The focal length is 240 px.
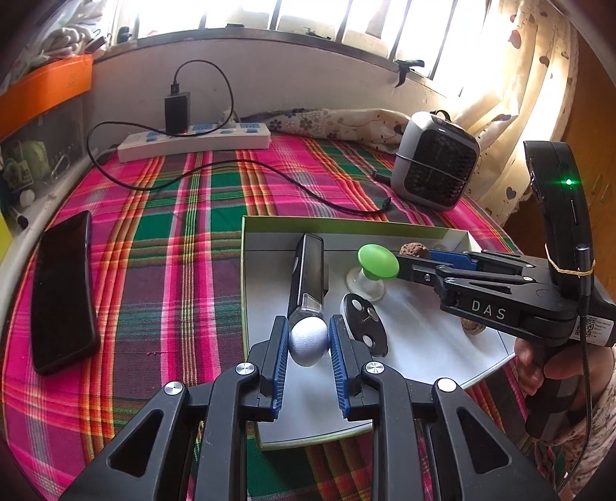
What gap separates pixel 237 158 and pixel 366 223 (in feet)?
0.719

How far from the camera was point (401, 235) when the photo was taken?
0.209 metres

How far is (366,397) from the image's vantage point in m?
0.068

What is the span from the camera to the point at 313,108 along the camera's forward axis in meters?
0.428

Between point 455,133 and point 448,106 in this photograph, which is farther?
point 448,106

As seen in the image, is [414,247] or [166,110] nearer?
[414,247]

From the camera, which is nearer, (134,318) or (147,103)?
(134,318)

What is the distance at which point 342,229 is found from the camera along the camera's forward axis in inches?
7.48

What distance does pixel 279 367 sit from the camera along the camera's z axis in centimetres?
8.2

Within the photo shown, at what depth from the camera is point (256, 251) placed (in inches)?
7.38

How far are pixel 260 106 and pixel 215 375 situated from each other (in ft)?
1.535

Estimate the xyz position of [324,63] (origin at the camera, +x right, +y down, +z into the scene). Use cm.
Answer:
(3.4, -40.4, 35.8)

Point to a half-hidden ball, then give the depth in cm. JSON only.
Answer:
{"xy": [308, 341], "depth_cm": 10.8}

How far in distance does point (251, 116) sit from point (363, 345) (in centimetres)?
46.5

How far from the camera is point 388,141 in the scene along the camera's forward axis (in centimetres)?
44.8

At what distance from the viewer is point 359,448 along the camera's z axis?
104 millimetres

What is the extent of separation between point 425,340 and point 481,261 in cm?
8.1

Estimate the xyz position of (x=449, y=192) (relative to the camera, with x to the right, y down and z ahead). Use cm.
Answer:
(20.2, -9.9, 28.7)
